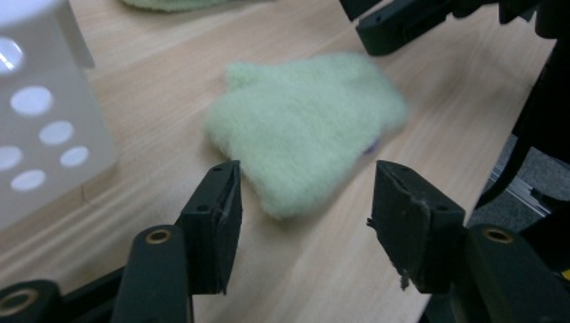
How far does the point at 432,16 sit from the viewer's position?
14.2 cm

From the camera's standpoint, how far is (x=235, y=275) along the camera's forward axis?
0.116 m

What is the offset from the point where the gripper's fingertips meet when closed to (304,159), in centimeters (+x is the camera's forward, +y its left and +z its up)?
(1.4, 0.1, 0.8)

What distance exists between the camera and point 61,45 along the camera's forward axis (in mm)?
73

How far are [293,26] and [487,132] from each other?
15.3 centimetres

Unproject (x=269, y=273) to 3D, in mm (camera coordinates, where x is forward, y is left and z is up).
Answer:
(119, 6, -46)

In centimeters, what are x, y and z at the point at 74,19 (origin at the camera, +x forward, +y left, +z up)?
(7.1, 5.1, 3.5)

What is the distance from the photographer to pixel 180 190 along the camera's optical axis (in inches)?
5.09

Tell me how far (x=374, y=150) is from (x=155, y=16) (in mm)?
159

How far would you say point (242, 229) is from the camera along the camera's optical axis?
4.98 inches

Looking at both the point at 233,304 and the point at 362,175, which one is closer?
the point at 233,304

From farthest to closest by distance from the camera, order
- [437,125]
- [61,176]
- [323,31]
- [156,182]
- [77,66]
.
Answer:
[323,31] > [437,125] > [156,182] > [61,176] > [77,66]

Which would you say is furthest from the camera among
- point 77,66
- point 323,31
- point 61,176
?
point 323,31

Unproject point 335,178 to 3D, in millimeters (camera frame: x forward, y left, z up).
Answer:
(131, -22, -7)

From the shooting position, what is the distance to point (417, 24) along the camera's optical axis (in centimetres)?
14.5

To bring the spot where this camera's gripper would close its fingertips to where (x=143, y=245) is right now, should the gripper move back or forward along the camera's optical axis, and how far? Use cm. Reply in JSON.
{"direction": "back", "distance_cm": 5.3}

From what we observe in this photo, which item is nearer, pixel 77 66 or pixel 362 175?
pixel 77 66

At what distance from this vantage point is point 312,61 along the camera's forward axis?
0.171m

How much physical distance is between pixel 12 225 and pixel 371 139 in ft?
0.501

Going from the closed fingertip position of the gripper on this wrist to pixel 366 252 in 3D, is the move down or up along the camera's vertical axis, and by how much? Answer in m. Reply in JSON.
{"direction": "down", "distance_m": 0.034}

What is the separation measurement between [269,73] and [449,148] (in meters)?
0.120

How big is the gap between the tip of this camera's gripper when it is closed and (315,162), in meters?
0.017

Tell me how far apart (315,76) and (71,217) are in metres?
0.131

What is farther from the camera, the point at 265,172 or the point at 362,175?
the point at 362,175

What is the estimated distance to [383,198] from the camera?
0.089 meters

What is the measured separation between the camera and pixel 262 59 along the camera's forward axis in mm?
185

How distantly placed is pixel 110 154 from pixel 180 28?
10.4cm
